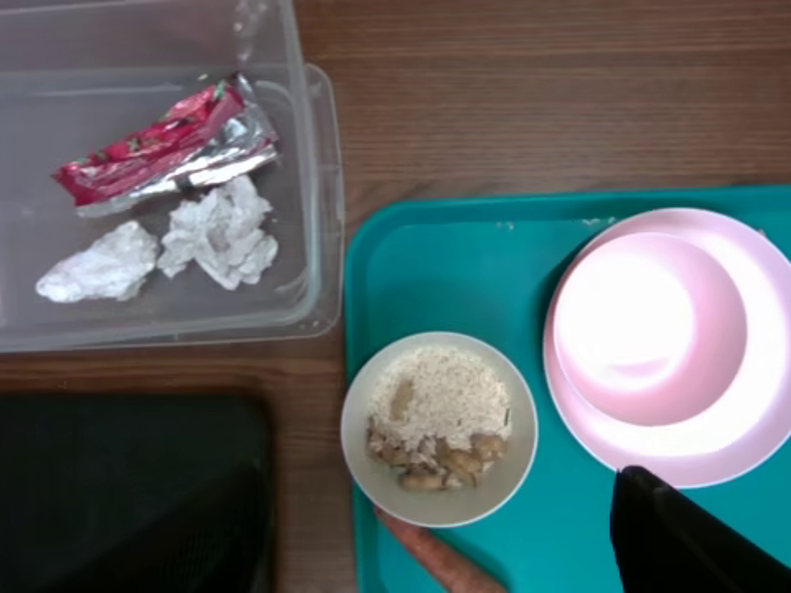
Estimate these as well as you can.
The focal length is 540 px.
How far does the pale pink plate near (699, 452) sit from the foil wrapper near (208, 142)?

38.5cm

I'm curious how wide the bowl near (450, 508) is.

12.2cm

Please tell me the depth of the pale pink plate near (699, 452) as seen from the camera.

36.8cm

